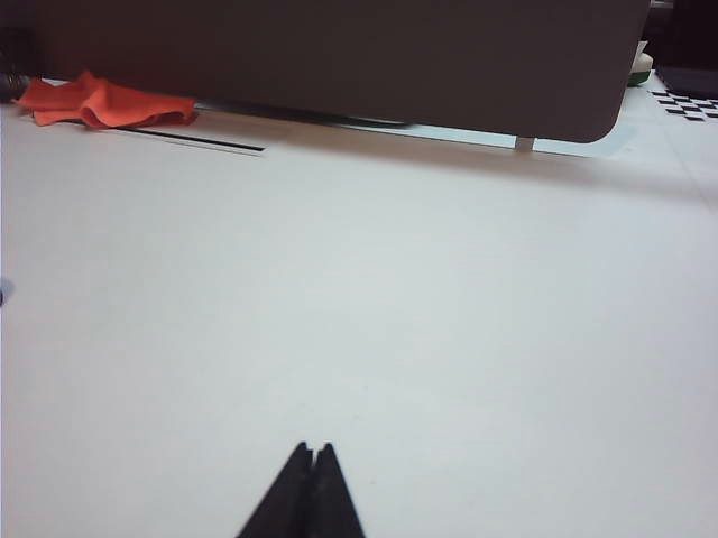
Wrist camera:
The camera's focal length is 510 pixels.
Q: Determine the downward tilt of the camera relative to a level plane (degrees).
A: 32
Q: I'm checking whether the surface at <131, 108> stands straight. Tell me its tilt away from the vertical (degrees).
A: 85
